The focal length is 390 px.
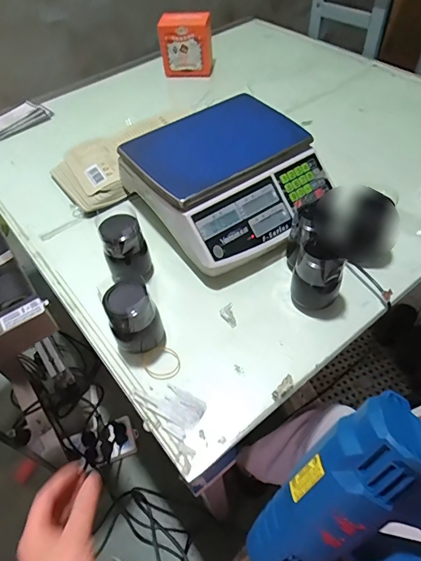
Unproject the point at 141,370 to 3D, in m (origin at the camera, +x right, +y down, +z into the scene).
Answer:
(-0.094, 0.123, 0.534)

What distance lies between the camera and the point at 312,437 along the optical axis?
23.76 inches

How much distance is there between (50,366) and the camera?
3.530 ft

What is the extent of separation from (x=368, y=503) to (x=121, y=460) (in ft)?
2.89

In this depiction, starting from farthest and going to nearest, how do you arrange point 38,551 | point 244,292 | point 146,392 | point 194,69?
point 194,69
point 244,292
point 146,392
point 38,551

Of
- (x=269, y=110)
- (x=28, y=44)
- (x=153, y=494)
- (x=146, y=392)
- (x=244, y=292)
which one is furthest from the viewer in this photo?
(x=28, y=44)

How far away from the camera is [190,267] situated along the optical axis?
2.117 feet

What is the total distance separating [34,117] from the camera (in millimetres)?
1002

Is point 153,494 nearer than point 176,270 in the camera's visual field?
No

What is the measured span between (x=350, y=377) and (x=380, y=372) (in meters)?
0.09

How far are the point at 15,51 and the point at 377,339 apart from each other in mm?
1629

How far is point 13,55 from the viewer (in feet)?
4.87

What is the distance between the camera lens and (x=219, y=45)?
1474 millimetres

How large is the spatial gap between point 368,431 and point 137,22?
176.1 centimetres

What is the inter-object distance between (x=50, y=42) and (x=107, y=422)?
1396mm

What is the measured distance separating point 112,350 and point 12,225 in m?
0.37

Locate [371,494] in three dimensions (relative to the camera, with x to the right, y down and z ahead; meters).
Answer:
(0.111, 0.148, 0.273)

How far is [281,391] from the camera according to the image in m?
0.50

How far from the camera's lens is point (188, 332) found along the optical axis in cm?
64.3

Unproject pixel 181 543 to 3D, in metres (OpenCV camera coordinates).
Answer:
(-0.069, 0.614, 0.919)

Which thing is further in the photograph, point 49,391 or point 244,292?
point 49,391

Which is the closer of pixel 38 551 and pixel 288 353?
pixel 38 551

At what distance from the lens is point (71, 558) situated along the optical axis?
0.35 m
